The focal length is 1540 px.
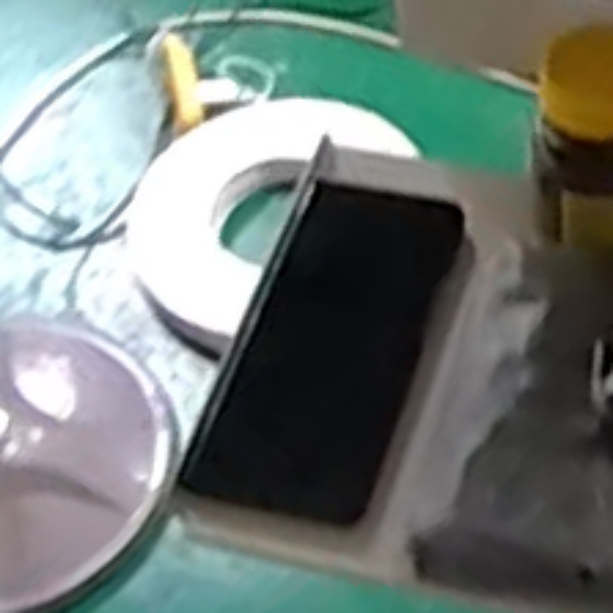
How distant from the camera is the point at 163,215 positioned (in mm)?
2156

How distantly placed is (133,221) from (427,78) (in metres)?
0.50

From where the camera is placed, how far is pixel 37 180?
226.1 cm

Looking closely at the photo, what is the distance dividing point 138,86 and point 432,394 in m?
1.74

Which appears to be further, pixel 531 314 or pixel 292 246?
pixel 292 246

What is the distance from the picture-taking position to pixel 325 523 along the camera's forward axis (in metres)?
0.62

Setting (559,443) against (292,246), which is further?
(292,246)

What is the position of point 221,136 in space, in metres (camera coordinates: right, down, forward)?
(-0.119, -0.240, 2.198)

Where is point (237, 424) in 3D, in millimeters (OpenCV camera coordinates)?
(-28, 49, 646)

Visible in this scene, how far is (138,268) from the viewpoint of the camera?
6.961 feet

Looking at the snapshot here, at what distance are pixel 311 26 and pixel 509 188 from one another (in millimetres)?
1685

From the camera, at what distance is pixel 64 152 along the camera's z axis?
2.28 metres

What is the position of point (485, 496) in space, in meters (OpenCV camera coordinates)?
(0.067, 0.071, 0.573)

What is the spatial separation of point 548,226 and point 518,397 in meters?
0.09

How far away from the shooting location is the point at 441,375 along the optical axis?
24.88 inches

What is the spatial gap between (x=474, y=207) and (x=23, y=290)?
4.962 ft

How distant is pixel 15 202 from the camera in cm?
225.7

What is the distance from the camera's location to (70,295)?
2104 mm

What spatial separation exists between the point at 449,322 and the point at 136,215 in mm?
1555

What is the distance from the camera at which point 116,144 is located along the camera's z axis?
2.26 m
